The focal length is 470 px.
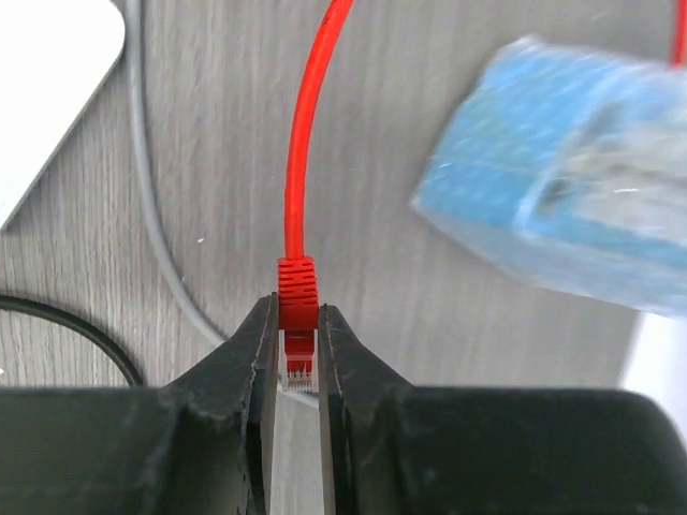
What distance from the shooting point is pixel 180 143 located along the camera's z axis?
0.667ft

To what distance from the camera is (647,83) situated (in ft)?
0.602

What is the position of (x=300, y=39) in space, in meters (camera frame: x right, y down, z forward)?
(-0.020, -0.100, 0.212)

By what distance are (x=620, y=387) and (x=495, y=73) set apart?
0.895 ft

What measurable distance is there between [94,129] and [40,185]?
33mm

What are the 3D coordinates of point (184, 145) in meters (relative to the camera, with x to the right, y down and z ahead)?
(-0.072, -0.050, 0.204)

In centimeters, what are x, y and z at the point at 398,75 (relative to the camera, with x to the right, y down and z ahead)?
(2.7, -9.1, 23.5)

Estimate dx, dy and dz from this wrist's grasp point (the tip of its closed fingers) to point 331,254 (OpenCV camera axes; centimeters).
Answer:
(0.8, -1.9, 9.8)

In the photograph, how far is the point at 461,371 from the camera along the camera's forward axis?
303mm

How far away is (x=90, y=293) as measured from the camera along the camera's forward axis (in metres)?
0.204

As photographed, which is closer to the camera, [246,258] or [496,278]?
[246,258]

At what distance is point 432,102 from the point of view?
0.247 m

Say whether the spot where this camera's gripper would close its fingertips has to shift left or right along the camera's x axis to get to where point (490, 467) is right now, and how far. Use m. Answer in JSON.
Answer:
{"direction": "right", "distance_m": 0.024}

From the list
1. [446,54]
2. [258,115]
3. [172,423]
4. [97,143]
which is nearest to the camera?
[172,423]

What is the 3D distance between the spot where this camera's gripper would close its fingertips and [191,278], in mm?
94

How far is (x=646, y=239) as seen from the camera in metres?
0.172

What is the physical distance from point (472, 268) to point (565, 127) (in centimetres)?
10.7

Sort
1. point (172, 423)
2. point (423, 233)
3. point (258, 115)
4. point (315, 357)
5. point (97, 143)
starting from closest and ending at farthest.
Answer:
point (172, 423) → point (315, 357) → point (97, 143) → point (258, 115) → point (423, 233)

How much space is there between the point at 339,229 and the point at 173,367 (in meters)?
0.111

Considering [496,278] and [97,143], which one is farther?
[496,278]

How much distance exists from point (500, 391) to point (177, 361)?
22.0 centimetres

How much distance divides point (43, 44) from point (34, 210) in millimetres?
69

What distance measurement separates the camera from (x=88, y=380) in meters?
0.214

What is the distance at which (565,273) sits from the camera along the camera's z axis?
0.219 m

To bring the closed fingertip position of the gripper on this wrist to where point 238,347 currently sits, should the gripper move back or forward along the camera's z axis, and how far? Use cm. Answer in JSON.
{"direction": "back", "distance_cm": 4.8}

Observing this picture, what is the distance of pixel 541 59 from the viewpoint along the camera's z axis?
224mm

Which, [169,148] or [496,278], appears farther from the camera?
[496,278]
